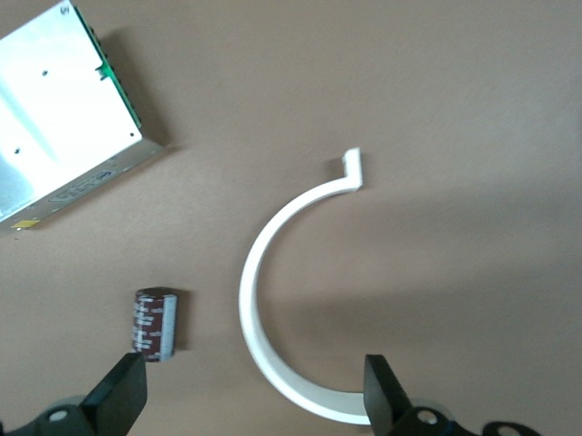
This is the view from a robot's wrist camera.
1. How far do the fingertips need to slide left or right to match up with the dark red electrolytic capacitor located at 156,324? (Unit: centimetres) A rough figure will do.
Close to 7 cm left.
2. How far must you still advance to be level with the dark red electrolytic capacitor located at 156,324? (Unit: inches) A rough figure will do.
3 in.
